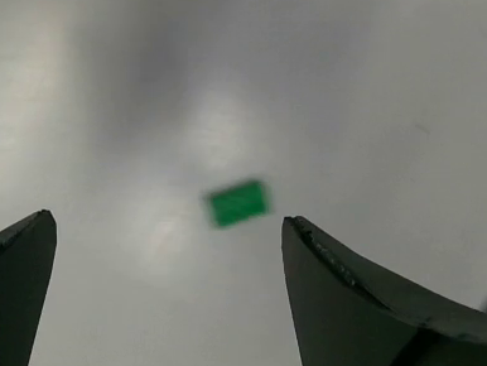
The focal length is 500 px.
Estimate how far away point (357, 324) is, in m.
0.087
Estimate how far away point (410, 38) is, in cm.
25.2
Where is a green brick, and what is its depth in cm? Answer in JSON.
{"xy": [242, 201], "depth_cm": 26.9}
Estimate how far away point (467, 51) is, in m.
0.257
